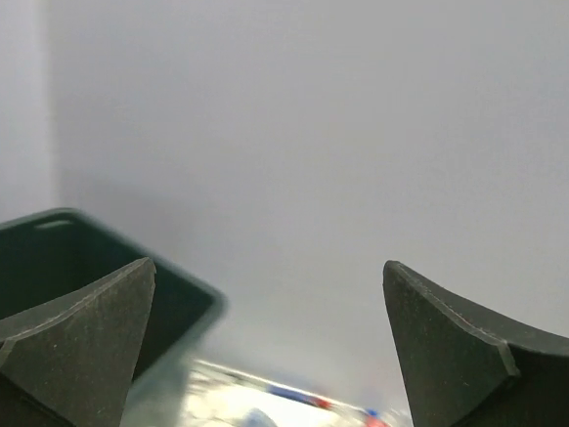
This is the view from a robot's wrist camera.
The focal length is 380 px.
Where along the depth axis is the surface at <232, 30>, counting from the camera (centimetres)? Round it.
Maybe 48 centimetres.
Taking 43 centimetres as the threshold, is the surface at <21, 213> beyond it from the camera?
Yes.
Looking at this photo, what's the depth of the surface at <56, 326> (centimetres)? Round it.
Somewhere near 8 centimetres.
Assess if the surface at <544, 94> is at a larger distance from the camera than the surface at <560, 258>.
No.
Estimate how far from the lens the surface at <98, 134> is. Measure in centimetres. Round it.
I'd estimate 57 centimetres.
How far away does the surface at <65, 8> sit from the point where this was shot (centimetres)? Round it.
About 50 centimetres.
